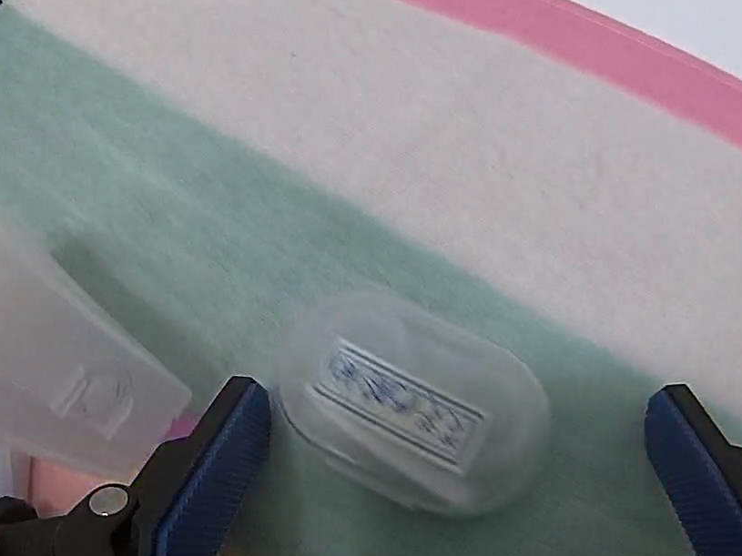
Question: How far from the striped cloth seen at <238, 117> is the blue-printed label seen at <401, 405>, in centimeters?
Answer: approx. 10.5 centimeters

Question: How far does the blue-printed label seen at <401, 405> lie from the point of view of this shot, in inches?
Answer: approx. 4.3 inches

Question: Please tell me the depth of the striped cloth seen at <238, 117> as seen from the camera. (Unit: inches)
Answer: approx. 6.4 inches

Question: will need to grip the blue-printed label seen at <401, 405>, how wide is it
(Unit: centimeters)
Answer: approx. 1.3 centimeters

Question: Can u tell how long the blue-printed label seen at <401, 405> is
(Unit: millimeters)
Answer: approx. 36 millimeters

